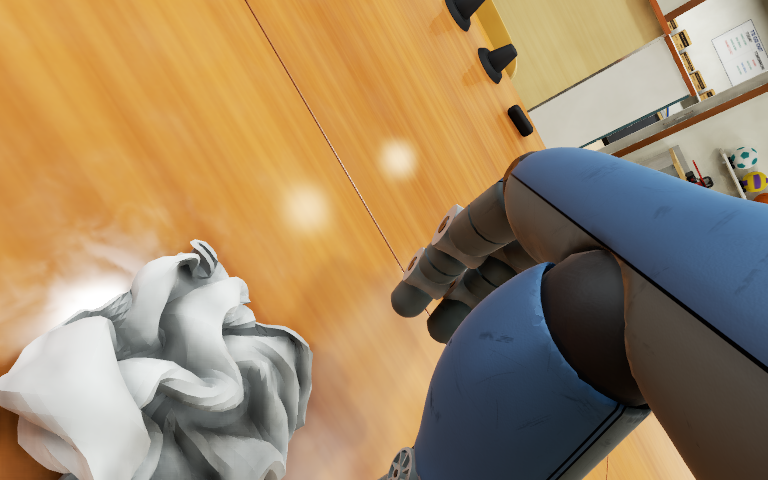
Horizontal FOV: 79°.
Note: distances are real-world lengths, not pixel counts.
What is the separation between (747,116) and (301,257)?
577.3 centimetres

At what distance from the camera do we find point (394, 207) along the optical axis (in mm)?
485

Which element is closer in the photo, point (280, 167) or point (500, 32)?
point (280, 167)

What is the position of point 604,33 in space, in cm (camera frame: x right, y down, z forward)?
(125.2, -117.2, 267.3)

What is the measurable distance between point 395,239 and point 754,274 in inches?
15.33

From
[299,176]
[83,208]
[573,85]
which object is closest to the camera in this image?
[83,208]

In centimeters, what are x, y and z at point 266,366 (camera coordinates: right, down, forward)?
(-6.5, 7.0, 26.2)

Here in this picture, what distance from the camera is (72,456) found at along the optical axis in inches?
6.37

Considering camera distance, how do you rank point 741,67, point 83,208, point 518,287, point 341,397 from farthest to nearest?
point 741,67, point 341,397, point 83,208, point 518,287

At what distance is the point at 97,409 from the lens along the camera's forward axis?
0.533 feet

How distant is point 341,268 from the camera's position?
38.6 centimetres

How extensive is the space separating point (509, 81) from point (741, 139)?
4.986m

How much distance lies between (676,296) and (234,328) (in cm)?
23.5

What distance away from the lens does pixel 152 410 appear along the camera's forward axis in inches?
9.12

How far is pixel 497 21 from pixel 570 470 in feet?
3.888

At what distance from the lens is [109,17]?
30.3 centimetres

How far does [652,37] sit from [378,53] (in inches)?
103.58

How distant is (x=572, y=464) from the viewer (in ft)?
0.371

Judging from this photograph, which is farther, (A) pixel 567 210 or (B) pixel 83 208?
(B) pixel 83 208

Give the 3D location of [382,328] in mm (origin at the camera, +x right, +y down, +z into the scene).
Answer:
(-1, 75, 398)

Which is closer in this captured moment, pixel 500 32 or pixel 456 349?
pixel 456 349

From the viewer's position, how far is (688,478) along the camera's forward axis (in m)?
0.987

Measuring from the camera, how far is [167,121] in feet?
1.010
